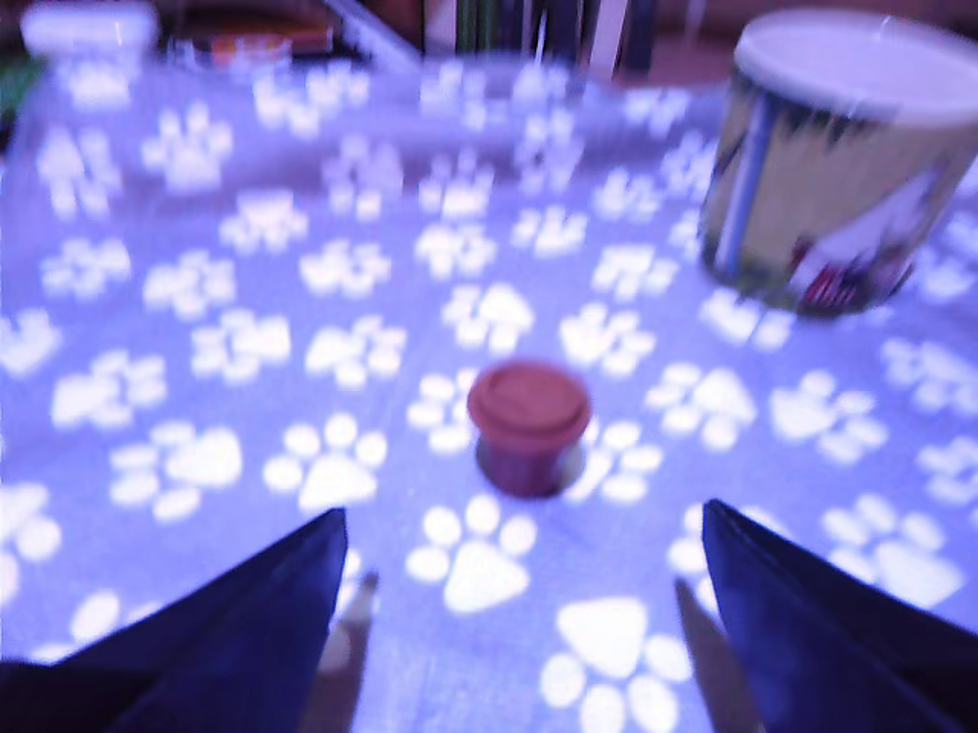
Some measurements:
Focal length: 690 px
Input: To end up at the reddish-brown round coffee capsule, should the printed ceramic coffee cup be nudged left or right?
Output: left
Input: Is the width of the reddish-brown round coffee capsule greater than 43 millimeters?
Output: no
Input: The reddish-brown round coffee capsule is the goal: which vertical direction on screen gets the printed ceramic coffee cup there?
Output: down
